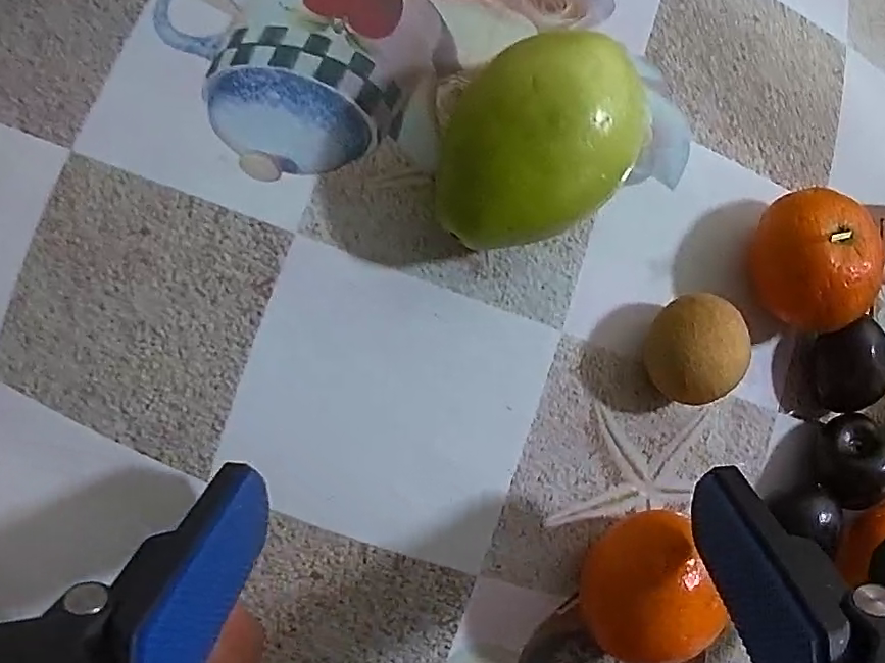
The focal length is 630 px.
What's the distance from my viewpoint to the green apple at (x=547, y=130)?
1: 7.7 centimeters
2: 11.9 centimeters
2: 11.9 centimeters

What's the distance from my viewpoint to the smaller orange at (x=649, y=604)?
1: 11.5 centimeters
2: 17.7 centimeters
1: 11.5 centimeters

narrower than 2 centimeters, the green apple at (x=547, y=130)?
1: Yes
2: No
2: No

